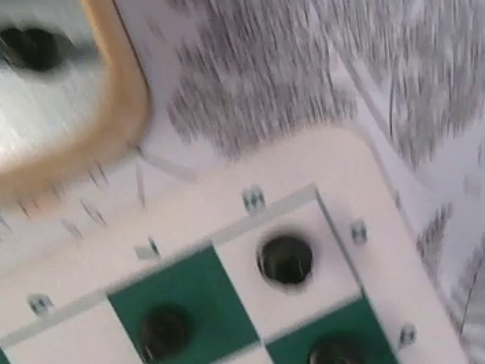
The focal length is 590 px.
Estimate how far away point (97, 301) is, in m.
0.186
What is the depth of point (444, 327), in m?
0.195
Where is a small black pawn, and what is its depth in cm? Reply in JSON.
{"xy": [166, 335], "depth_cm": 18.3}
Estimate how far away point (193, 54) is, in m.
0.183
